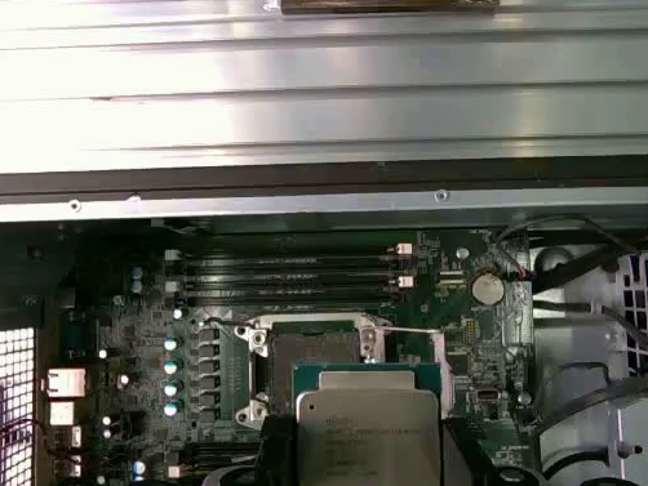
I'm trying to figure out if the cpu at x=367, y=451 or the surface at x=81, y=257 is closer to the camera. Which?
The cpu at x=367, y=451, by the look of it.
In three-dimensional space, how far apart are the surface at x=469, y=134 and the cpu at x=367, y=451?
26.9 centimeters
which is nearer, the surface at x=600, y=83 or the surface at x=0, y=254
It's the surface at x=0, y=254.
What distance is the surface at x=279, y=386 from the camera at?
Looks like 32.8 centimeters.
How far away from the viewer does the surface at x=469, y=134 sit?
Estimated at 36.2 centimeters.
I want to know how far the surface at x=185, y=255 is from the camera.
Somewhere near 33.5 centimeters.
